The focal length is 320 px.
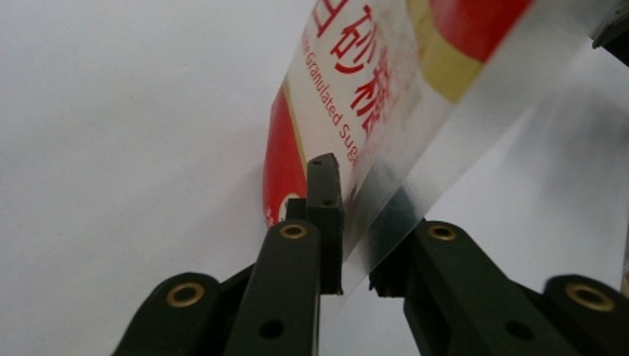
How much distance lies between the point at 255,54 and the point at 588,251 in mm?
306

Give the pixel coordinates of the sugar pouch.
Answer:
(386,95)

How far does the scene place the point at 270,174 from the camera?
16.1 centimetres

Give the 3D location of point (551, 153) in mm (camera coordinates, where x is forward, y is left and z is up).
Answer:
(303, -225, 23)

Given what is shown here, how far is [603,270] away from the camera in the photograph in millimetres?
253

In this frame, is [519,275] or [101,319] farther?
[519,275]

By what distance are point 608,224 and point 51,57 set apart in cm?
43.7

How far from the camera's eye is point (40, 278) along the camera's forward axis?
0.136 meters

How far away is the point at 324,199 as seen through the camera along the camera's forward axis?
8.2 centimetres

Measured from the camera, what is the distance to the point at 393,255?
8.1 centimetres

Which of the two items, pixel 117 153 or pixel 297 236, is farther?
pixel 117 153

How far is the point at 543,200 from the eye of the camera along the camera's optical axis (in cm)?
26.8

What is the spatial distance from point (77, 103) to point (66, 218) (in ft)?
0.226

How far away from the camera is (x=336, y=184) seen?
0.089 meters

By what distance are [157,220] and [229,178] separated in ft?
0.142

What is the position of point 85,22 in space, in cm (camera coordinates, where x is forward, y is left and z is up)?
(20.4, 14.7, 9.9)

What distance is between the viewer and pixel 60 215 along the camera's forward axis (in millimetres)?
149

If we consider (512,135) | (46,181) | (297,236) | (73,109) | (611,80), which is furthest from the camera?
(611,80)
